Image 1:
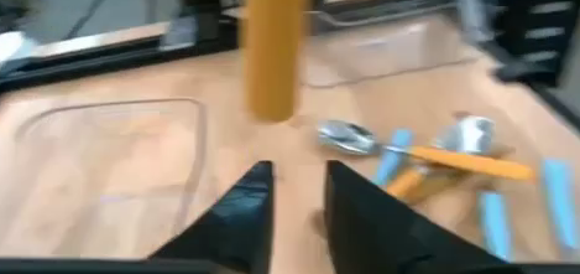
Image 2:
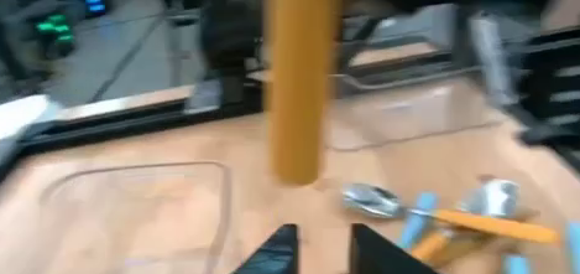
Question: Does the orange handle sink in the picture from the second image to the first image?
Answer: No.

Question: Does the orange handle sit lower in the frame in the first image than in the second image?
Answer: No.

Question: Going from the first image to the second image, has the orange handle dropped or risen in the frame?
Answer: Dropped.

